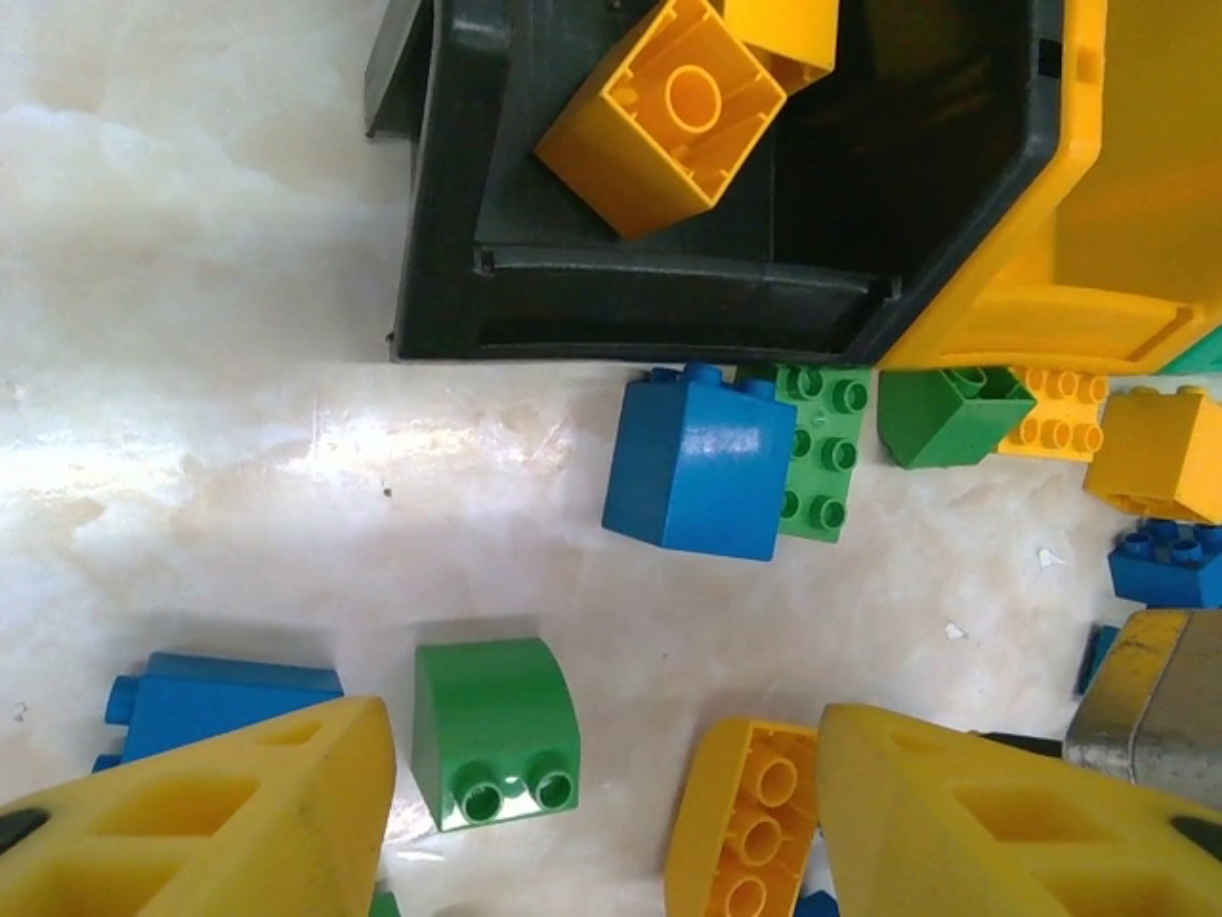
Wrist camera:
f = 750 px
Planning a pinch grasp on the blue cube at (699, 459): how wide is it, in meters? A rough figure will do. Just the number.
0.04
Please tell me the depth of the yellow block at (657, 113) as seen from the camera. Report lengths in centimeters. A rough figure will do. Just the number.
15
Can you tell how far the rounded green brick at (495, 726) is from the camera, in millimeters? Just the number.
162
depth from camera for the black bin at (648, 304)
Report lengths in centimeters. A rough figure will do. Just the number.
16
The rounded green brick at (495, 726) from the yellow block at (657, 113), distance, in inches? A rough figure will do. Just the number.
5
